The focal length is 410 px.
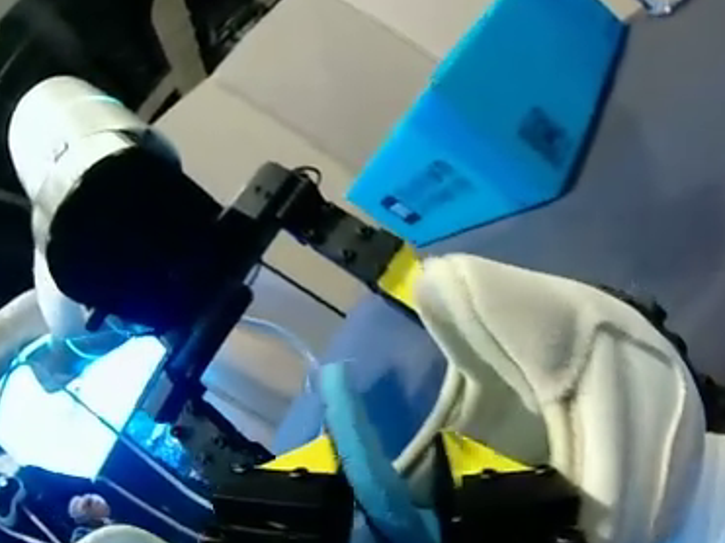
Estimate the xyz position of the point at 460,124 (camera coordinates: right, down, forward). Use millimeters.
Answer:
(77, -120, 311)

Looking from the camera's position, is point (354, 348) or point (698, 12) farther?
point (354, 348)

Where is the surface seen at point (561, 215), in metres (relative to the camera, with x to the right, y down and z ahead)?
(0.158, -0.045, 0.298)

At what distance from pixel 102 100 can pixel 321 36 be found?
2117 mm

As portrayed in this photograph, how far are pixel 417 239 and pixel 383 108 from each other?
1627 millimetres

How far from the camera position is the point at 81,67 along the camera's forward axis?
3261 millimetres

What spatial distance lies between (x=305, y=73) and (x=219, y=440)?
7.048 ft

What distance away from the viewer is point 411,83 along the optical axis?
205.8cm

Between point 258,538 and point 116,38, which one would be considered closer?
point 258,538

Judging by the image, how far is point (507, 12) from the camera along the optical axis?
1.038ft

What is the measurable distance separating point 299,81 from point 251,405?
1650mm

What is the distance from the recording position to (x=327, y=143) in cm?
199.4

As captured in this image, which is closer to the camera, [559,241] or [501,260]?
[559,241]

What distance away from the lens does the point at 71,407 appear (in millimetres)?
1375

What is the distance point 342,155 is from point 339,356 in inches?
58.61

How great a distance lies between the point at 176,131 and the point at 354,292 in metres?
1.147

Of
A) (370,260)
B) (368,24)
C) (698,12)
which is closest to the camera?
(370,260)

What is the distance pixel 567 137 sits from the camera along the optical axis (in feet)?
1.049

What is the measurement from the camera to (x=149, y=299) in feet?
0.530

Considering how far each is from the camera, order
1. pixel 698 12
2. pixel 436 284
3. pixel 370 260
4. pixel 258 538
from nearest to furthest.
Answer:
1. pixel 258 538
2. pixel 436 284
3. pixel 370 260
4. pixel 698 12

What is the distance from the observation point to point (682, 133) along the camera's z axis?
7.80 inches

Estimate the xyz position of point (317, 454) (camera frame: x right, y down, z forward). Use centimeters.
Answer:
(-1.2, 4.7, 9.8)

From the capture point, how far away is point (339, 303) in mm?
1801
